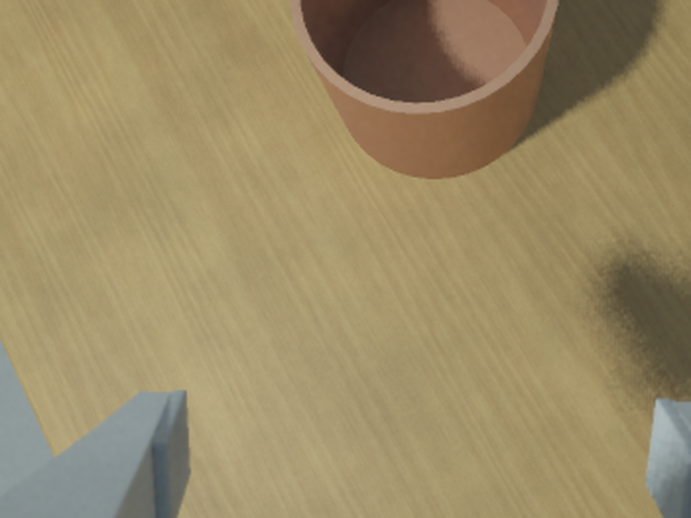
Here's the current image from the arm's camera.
the mug located at (436, 4) depth	33 cm
straight-line distance the mug located at (436, 4) to the point at (231, 428)	17 cm
the point at (497, 325) depth from viewpoint	32 cm
camera depth of the point at (237, 67)	35 cm
the point at (581, 347) depth	32 cm
estimated depth of the point at (422, 42)	33 cm
